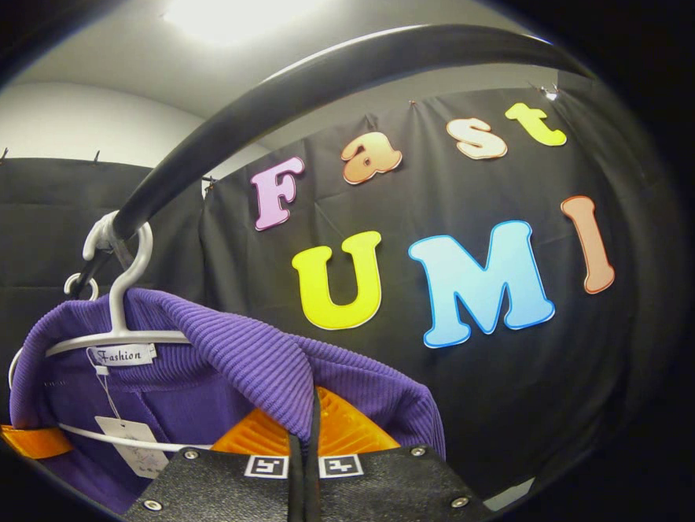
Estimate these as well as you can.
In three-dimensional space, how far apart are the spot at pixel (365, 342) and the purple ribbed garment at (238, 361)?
around 68cm
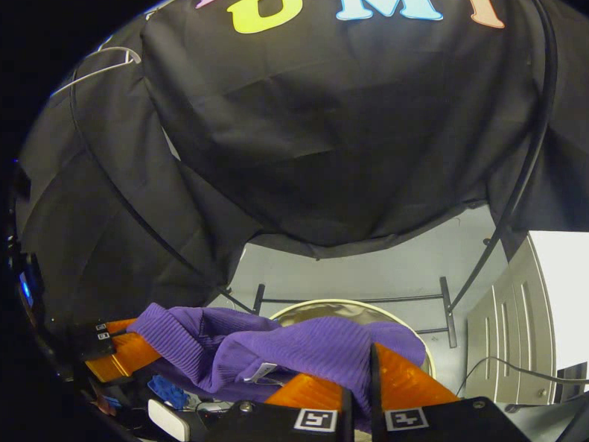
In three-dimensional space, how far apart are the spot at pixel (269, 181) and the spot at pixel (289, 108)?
around 33cm
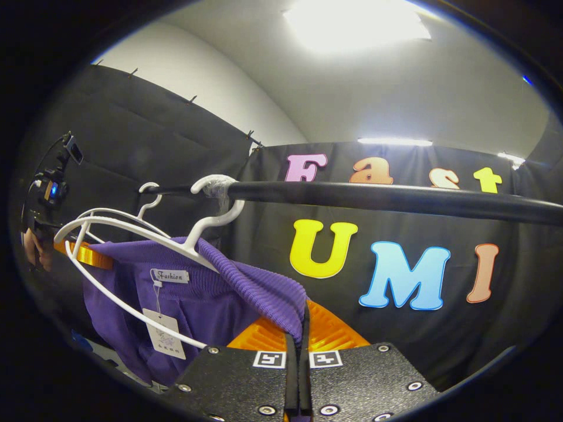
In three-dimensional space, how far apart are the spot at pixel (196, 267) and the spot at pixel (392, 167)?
around 96cm
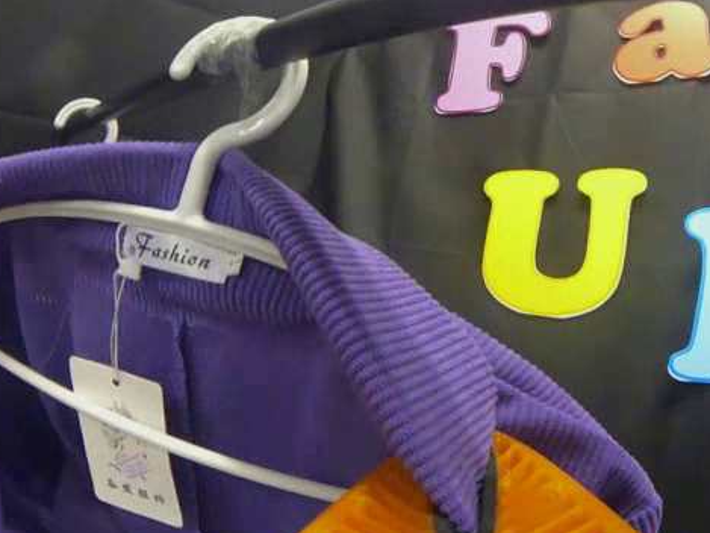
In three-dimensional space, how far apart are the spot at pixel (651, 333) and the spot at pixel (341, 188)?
around 77cm
